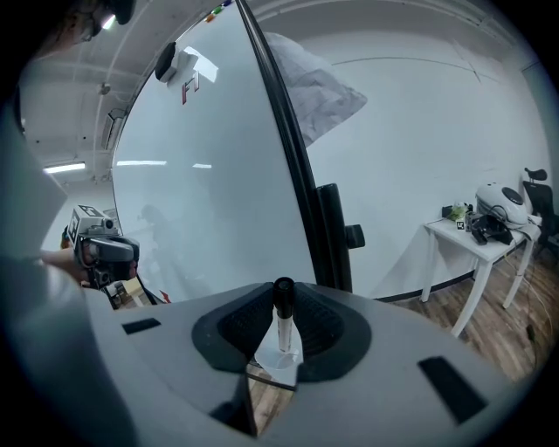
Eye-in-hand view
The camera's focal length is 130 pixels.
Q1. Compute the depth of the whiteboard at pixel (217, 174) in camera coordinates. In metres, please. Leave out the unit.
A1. 0.166

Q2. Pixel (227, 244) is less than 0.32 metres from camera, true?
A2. yes

